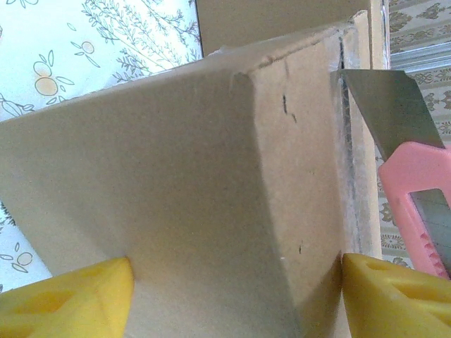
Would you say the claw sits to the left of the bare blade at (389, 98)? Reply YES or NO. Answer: YES.
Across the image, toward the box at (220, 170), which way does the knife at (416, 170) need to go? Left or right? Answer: Left.
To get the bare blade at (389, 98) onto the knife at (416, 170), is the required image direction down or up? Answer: Down.
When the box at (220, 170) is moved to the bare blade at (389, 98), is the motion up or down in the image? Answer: Up.
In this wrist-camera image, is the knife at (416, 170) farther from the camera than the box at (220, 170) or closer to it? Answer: Farther.
